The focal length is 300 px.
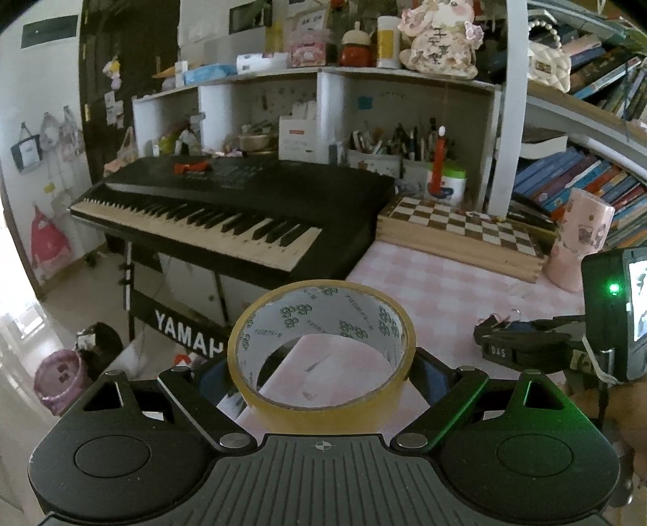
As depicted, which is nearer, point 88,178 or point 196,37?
point 196,37

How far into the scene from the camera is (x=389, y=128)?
30.26 inches

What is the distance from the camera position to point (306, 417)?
0.106m

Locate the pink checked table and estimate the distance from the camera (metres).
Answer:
(437, 291), 0.392 metres

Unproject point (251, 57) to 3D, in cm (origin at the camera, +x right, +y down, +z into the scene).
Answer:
(-19.5, -58.5, 62.5)

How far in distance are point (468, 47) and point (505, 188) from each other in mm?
283

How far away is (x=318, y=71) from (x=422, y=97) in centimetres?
31.6

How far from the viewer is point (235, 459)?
0.174 feet

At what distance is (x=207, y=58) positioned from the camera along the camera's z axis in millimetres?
840

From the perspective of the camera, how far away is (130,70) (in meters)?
1.042

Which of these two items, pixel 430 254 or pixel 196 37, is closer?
pixel 430 254

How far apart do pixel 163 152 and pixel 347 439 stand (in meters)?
1.164

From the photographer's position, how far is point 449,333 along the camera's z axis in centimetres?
32.5

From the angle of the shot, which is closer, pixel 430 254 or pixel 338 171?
pixel 430 254

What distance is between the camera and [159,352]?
3.308 feet

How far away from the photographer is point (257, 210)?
0.542 m

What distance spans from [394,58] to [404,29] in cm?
9.2

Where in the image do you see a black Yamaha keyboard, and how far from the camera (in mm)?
(227, 211), 563 mm

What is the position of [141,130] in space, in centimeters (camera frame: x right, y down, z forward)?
(-72.2, -58.2, 92.3)
